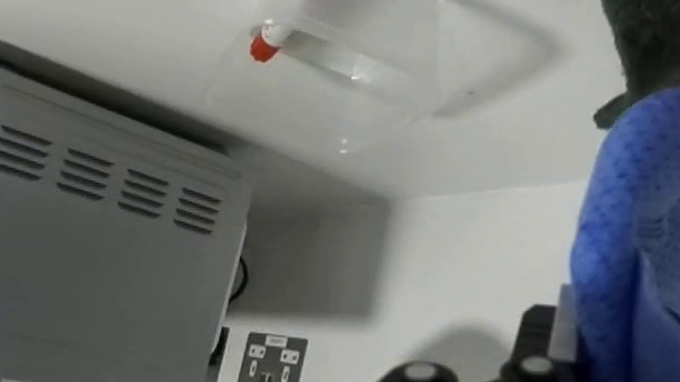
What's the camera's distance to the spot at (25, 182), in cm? 72.1 cm
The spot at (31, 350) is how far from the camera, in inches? 27.9 in
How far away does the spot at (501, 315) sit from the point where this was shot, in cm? 75.0 cm
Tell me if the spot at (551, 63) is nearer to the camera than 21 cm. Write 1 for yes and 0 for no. 0
